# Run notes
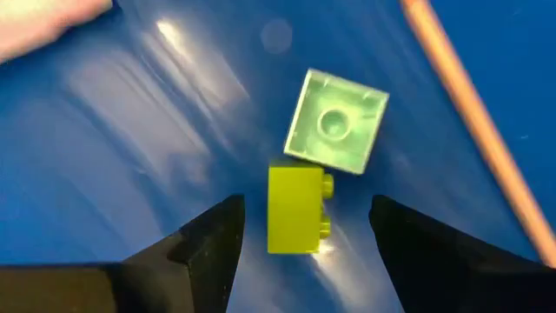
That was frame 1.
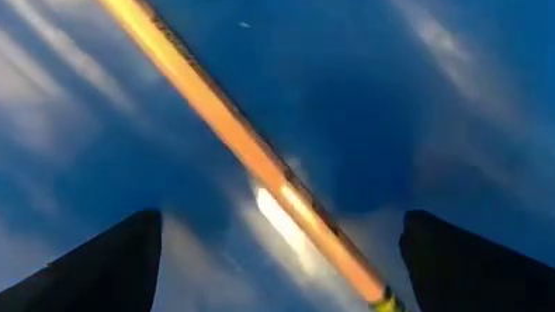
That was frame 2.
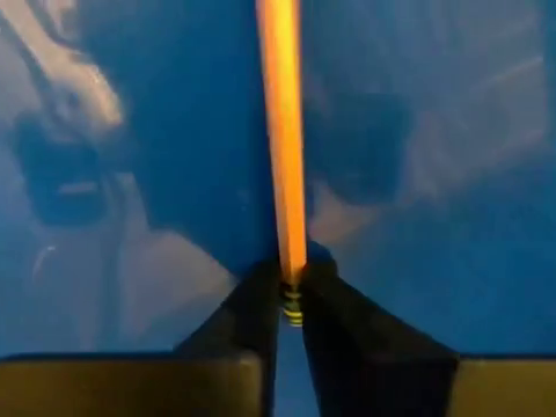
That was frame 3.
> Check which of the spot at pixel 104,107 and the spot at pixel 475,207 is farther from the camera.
spot at pixel 475,207
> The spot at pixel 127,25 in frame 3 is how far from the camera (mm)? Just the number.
64
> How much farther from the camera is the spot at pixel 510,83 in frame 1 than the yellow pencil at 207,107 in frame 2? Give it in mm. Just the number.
23
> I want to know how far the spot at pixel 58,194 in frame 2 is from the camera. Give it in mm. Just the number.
109
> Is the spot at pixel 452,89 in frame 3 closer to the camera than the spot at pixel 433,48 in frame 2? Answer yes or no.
Yes.
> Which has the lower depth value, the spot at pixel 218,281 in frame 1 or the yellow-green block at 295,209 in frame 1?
spot at pixel 218,281 in frame 1
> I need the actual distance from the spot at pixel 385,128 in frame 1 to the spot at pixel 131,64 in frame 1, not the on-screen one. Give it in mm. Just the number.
120
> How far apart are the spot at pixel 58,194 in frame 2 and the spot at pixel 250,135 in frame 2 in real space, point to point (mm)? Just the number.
50
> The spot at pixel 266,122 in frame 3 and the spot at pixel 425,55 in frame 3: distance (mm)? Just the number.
35
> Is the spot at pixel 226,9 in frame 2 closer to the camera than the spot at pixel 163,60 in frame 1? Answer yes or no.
Yes.
